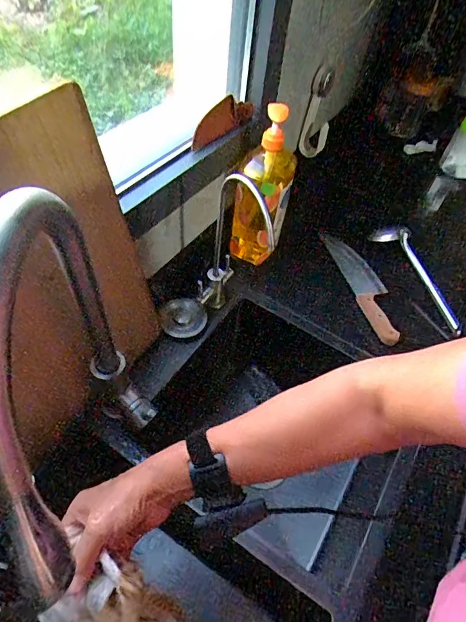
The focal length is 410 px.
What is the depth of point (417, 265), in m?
0.789
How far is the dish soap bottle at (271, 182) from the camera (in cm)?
74.8
